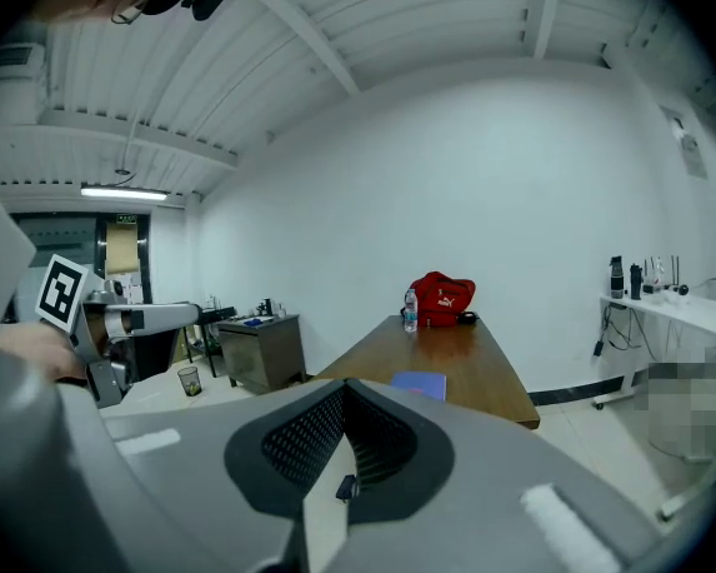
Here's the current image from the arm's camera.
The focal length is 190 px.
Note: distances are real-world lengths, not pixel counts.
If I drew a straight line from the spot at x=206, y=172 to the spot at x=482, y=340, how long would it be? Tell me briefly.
About 3645 mm, straight-line.
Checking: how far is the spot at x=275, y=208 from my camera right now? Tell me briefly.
Depth: 1751 mm.
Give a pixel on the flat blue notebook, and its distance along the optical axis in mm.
x=421, y=385, 454 mm
